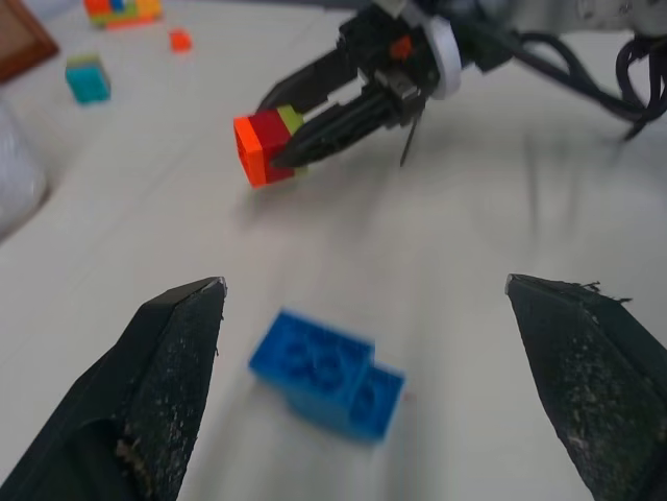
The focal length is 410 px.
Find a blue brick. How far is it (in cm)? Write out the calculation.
Position in the image: (89, 84)
Opposite edges: (70, 86), (107, 81)
Size in pixels = √((107 − 70)² + (86 − 81)²) = 37 px
Real size ≈ 3.5 cm
Depth = focal length × real size ÷ size in pixels = 410 × 3.5 ÷ 37 = 38.8 cm
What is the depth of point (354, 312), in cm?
22.7
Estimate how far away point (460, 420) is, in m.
0.185
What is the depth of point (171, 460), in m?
0.069
